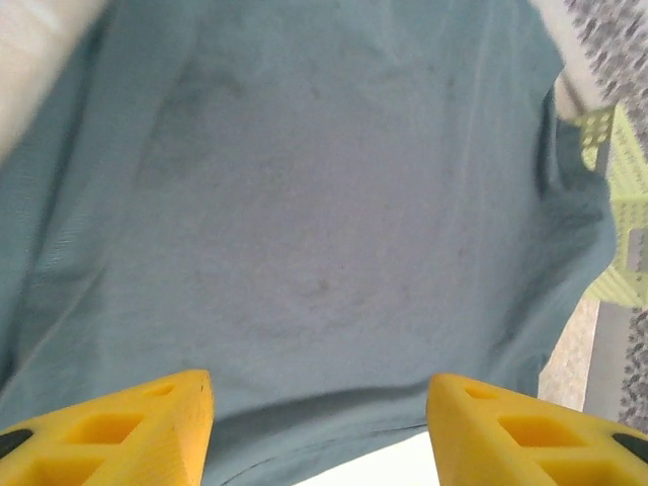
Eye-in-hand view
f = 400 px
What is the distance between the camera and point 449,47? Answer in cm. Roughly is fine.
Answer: The depth is 39 centimeters.
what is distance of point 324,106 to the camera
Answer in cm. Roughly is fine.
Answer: It's about 28 centimeters away.
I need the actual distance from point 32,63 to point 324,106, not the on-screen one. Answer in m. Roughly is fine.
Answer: Estimated: 0.17 meters.
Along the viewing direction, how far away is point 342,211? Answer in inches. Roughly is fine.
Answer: Its depth is about 12 inches.
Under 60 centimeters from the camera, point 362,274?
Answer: yes
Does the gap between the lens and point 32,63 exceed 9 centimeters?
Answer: yes
